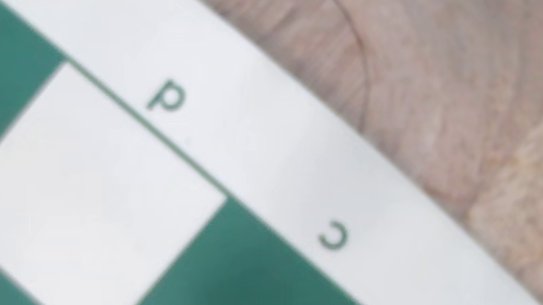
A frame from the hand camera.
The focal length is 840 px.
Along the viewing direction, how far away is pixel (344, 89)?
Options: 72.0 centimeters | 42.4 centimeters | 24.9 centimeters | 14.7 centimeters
14.7 centimeters
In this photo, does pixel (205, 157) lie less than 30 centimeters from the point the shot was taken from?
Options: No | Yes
Yes
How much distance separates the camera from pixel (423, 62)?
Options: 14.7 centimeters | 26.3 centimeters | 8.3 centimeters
14.7 centimeters
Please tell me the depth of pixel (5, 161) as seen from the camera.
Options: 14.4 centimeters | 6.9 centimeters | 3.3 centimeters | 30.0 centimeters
14.4 centimeters
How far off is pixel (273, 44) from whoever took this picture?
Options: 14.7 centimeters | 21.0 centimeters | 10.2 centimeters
14.7 centimeters
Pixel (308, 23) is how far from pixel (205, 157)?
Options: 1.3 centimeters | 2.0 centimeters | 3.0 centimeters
3.0 centimeters
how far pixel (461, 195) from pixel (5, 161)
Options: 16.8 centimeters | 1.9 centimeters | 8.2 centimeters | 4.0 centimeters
8.2 centimeters
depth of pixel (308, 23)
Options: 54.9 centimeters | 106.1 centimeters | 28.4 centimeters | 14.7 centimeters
14.7 centimeters
